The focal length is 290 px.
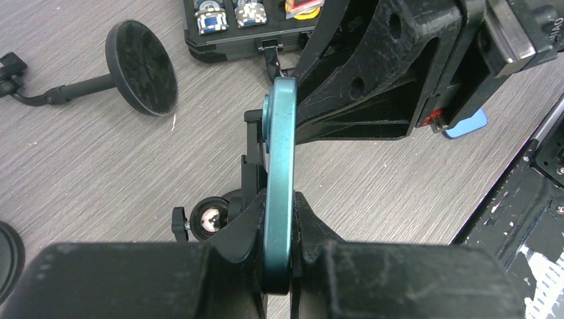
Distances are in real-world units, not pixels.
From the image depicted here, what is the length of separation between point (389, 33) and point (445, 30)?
1.7 cm

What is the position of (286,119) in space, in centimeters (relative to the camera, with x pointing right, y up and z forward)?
(0.1, 1.3, 9.1)

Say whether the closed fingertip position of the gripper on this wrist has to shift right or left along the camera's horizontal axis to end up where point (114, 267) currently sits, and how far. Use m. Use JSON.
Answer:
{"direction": "left", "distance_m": 0.016}

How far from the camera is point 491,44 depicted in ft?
0.25

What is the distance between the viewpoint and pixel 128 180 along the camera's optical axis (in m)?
0.36

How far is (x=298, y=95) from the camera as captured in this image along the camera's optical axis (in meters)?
0.16

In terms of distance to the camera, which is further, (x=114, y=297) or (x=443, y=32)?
(x=443, y=32)

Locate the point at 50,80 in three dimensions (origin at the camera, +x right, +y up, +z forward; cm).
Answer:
(-32.1, 11.1, 39.3)

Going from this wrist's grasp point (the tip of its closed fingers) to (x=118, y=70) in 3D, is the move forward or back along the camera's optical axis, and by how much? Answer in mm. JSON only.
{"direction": "forward", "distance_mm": 144}

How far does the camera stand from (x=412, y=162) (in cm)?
39.9

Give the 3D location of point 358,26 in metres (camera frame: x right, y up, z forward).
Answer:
(0.032, 0.057, 0.122)

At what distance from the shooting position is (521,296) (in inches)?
14.08

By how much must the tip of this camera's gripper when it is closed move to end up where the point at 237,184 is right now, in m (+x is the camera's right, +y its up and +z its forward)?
(-0.054, -0.013, 0.225)

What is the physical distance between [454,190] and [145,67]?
431mm

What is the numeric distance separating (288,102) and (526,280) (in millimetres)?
445

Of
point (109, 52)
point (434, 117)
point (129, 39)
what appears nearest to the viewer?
point (434, 117)

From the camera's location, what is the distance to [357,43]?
5.14 inches

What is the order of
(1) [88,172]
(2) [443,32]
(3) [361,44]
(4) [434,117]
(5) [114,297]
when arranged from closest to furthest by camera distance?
(5) [114,297] < (2) [443,32] < (3) [361,44] < (4) [434,117] < (1) [88,172]

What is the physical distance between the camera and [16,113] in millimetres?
377

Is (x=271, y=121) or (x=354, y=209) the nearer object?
(x=271, y=121)

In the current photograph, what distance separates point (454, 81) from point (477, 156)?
1.199 ft

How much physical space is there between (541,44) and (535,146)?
46.5 centimetres

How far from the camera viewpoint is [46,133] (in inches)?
14.71

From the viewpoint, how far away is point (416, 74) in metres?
0.10

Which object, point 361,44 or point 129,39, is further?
point 129,39

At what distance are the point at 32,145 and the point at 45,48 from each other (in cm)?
14.7

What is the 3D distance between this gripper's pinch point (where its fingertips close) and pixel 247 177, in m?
0.02
